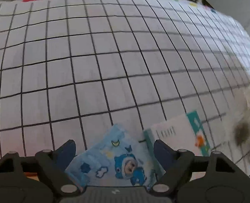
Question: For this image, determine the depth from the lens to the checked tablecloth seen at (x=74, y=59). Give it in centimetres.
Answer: 22

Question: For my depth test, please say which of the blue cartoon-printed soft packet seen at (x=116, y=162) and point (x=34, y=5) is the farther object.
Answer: point (x=34, y=5)

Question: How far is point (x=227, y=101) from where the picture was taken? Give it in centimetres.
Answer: 27

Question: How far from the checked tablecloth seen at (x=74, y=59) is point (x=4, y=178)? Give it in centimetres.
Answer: 20

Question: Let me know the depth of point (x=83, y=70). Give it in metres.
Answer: 0.22

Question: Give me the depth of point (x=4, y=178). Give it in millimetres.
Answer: 50

